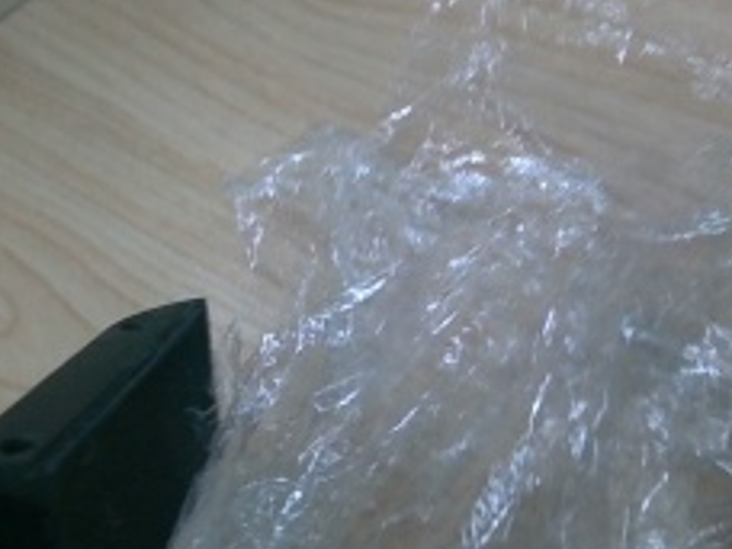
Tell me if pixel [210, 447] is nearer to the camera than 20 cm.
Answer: yes
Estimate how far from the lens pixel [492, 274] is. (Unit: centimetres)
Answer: 10.5 cm
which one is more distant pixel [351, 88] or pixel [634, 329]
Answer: pixel [351, 88]
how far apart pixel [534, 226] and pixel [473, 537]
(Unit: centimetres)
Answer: 4.9 cm
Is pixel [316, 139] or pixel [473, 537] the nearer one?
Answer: pixel [473, 537]
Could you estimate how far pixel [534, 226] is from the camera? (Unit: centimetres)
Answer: 11.1 cm
